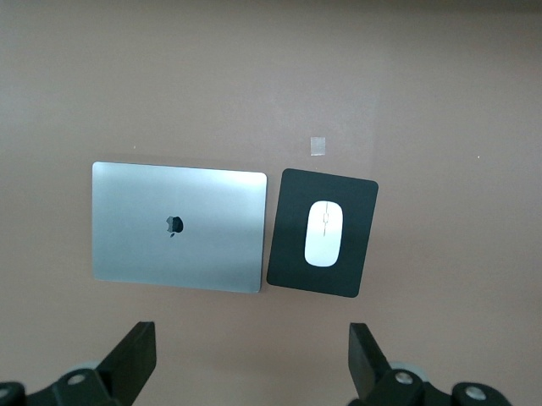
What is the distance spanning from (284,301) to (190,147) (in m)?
0.314

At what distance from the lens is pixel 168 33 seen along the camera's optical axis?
0.538 meters

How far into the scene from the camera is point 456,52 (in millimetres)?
519

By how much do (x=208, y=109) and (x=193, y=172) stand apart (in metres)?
0.108

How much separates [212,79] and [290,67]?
12.9cm

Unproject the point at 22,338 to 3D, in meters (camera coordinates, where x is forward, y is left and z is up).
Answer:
(0.618, 0.477, -0.251)

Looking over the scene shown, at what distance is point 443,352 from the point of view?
579 mm

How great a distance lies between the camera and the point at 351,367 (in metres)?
0.147

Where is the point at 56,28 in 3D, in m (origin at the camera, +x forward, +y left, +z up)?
(0.547, 0.365, 0.300)

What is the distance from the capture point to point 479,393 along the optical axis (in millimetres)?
93

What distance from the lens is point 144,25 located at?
53.9 cm

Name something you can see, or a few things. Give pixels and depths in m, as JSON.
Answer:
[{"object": "mouse", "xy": [323, 234], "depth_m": 0.562}]

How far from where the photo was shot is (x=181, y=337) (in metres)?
0.600

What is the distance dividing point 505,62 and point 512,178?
186 millimetres

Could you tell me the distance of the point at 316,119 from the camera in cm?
54.2

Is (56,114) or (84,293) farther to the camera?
(84,293)
